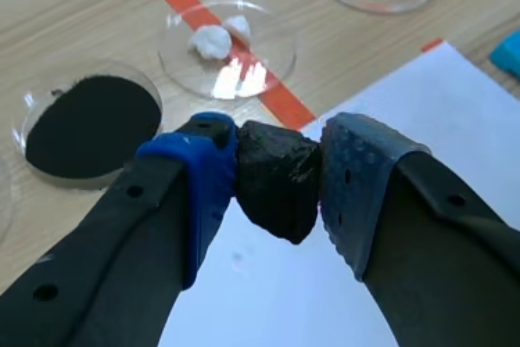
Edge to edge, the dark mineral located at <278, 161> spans 22mm.
